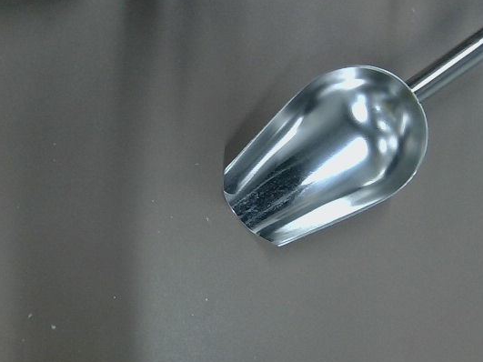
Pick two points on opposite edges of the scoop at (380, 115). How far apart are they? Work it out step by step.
Real size ≈ 8.5 cm
Endpoints: (357, 66), (410, 178)
Size in pixels = √((410 - 357)² + (178 - 66)²) = 124 px
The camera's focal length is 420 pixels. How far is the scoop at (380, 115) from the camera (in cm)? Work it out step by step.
Distance = focal length · real size / size in pixels = 420 · 8.5 / 124 = 28.8 cm
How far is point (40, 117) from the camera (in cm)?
30.7
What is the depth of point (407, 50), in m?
0.322
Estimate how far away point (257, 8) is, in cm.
31.2
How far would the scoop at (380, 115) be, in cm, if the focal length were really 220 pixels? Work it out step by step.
Distance = focal length · real size / size in pixels = 220 · 8.5 / 124 = 15.1 cm
